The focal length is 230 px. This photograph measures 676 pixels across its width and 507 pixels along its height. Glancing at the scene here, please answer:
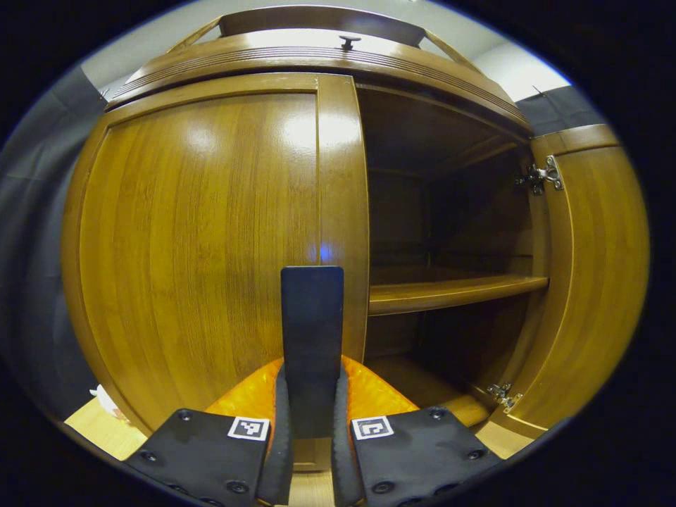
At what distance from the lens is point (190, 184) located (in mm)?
126

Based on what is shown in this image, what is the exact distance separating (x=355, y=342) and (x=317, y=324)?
2.02 inches

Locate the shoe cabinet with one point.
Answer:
(311, 63)

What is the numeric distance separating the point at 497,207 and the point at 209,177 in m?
0.394

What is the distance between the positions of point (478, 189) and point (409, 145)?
0.158 meters

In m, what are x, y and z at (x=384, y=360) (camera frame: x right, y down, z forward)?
(0.127, 0.309, 0.515)

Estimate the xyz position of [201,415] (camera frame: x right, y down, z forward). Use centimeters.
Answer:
(-5.1, 7.4, 5.4)

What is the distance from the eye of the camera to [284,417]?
7.0 centimetres

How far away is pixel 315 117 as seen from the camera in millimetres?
146

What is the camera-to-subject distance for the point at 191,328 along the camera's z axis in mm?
129

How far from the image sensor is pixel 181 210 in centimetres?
12.6

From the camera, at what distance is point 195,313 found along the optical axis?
0.130 metres

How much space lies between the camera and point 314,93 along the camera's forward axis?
0.145 m

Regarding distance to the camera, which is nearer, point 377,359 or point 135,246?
point 135,246

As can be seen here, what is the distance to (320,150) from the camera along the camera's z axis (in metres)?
0.145

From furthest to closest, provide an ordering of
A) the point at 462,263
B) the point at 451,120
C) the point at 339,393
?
the point at 462,263
the point at 451,120
the point at 339,393

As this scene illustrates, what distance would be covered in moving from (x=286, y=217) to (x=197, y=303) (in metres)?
0.092

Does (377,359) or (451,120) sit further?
(377,359)
